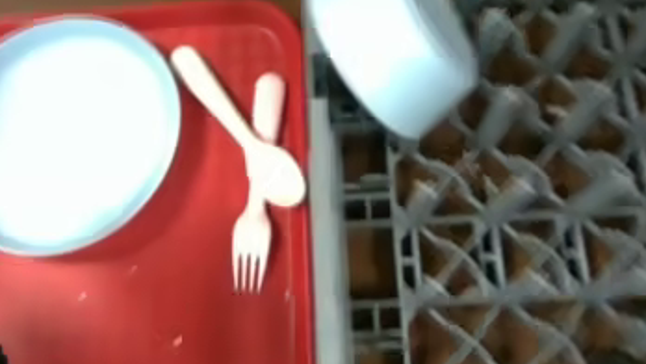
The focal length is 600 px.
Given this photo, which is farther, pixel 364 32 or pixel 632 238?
pixel 632 238

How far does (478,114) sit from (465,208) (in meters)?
0.070

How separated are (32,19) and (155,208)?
0.195 m

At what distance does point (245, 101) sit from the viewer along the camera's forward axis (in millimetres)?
448

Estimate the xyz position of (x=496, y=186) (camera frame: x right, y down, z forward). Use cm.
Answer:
(11.6, 0.3, 41.1)

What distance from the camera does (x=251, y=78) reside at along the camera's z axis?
45.4 cm

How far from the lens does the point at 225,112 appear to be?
1.427 feet

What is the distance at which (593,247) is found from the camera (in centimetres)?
40.0

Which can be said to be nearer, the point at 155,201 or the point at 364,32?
the point at 364,32

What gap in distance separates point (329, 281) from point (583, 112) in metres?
0.188

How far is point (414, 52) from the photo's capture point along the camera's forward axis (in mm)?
321

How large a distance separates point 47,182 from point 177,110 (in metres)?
0.111

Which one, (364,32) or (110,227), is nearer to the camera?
(364,32)

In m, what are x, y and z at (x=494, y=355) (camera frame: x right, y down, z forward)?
(0.107, 0.108, 0.387)

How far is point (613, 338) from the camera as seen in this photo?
38.6 cm

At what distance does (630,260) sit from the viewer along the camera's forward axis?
15.41 inches

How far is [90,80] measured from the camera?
1.499ft
